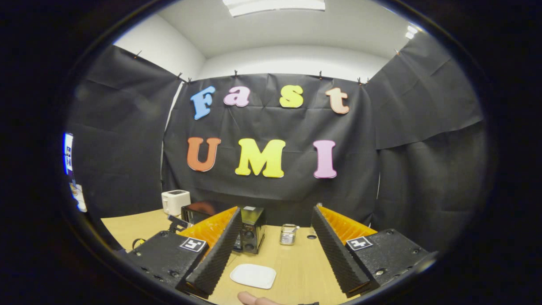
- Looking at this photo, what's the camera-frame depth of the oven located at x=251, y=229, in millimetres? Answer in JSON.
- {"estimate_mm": 435}
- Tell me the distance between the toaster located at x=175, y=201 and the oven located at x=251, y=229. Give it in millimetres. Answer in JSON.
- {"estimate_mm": 600}
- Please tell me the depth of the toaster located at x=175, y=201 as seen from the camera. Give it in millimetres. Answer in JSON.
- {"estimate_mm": 698}
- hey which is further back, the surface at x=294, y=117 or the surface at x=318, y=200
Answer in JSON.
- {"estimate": "surface at x=294, y=117"}
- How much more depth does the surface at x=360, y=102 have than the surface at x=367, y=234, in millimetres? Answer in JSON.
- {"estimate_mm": 971}
